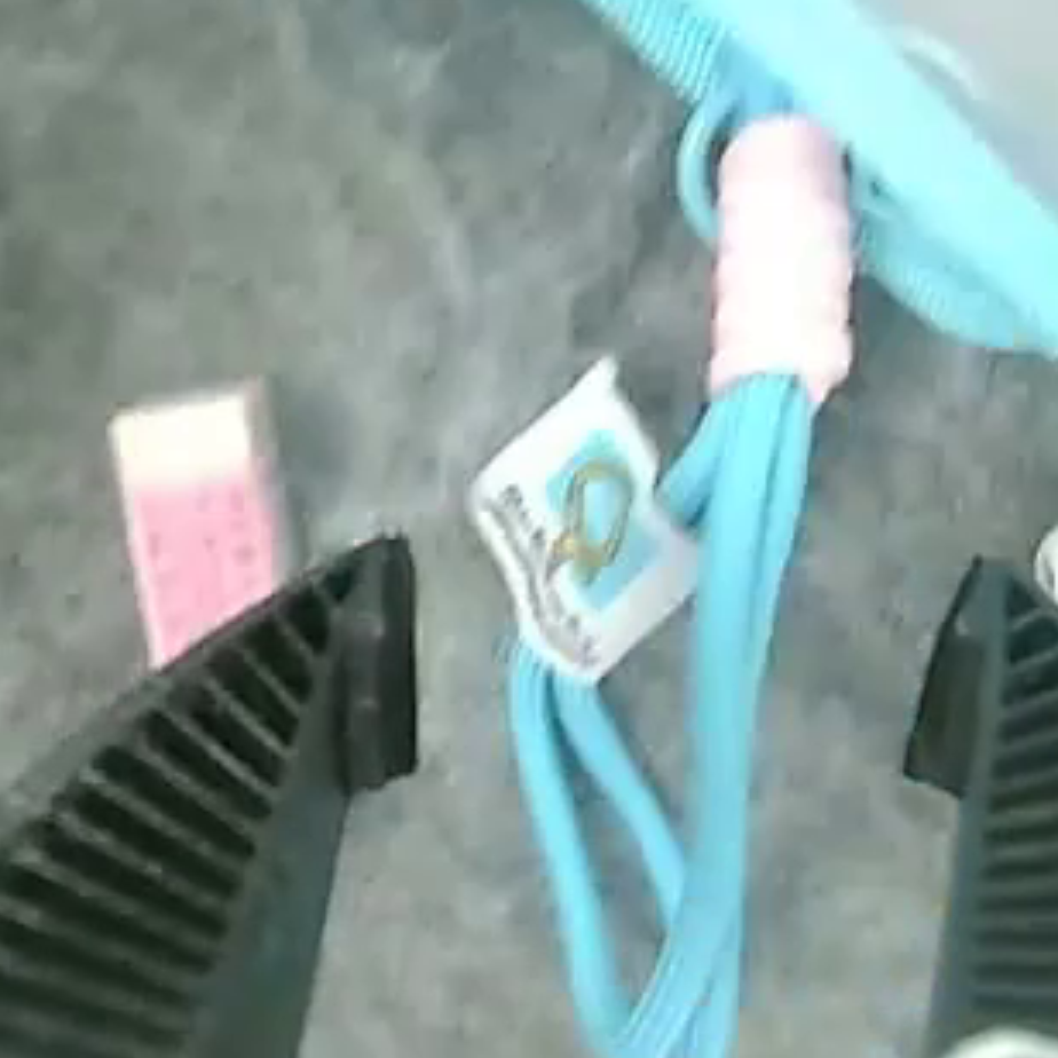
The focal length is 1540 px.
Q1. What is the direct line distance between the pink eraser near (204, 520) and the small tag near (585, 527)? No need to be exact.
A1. Approximately 5 cm.

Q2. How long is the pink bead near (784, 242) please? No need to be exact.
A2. around 3 cm

